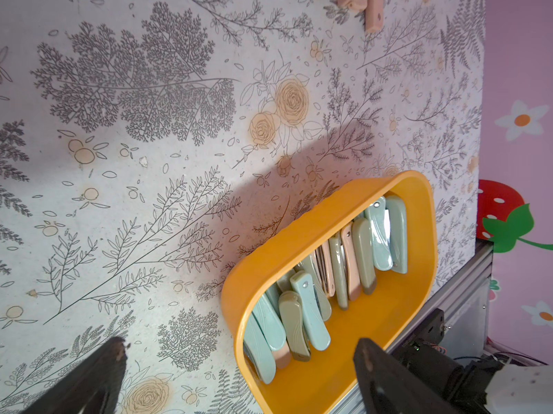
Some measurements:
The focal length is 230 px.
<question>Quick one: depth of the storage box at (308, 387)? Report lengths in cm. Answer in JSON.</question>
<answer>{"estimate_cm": 24.3}</answer>
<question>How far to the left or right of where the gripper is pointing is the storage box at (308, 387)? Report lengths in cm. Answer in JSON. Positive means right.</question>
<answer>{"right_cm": 6.6}</answer>
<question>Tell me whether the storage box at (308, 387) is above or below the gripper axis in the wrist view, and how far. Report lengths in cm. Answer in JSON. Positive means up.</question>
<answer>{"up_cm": -17.2}</answer>
